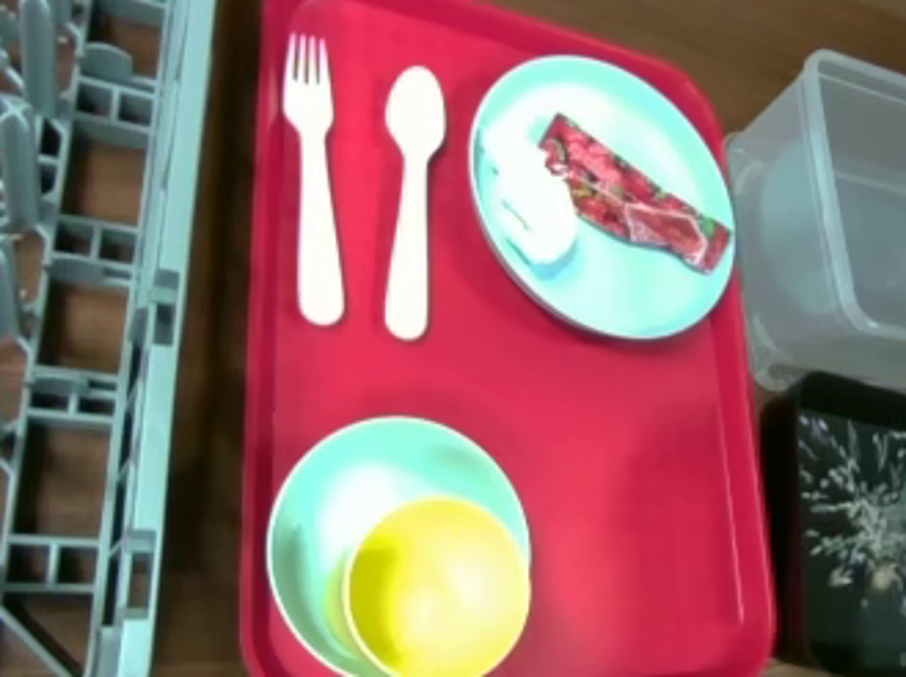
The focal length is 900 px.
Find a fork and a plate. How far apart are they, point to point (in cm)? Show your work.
Fork: at (307, 56), depth ≈ 47.1 cm
Plate: at (623, 290), depth ≈ 54.1 cm
Gap in the image plane ≈ 20.5 cm
Depth gap = 54.1 − 47.1 = 7.0 cm
Total distance = √(gap in the image plane² + depth gap²) = √(20.5² + 7.0²) = 21.7 cm
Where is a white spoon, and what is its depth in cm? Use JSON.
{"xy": [417, 97], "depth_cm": 49.6}
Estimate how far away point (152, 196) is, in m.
0.348
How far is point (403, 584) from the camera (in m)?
0.354
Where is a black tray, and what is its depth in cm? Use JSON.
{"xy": [888, 617], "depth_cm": 57.7}
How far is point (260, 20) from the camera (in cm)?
47.2
